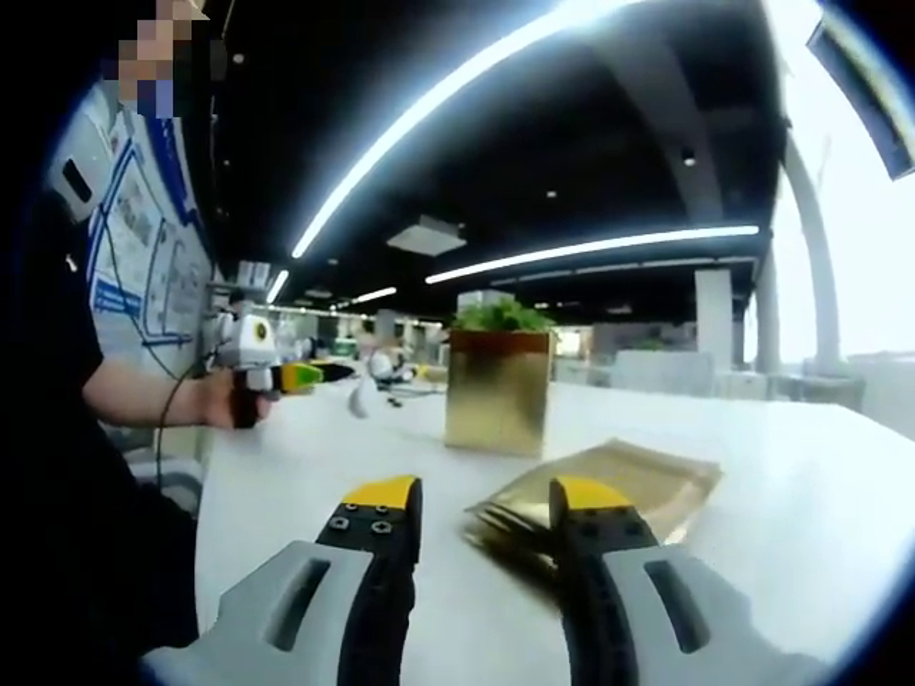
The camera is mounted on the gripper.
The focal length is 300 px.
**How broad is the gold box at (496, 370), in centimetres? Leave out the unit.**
11.7

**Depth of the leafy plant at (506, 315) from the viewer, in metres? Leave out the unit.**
0.999

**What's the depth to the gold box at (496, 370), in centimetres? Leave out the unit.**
34.8

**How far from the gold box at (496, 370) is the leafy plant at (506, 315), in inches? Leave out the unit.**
26.2

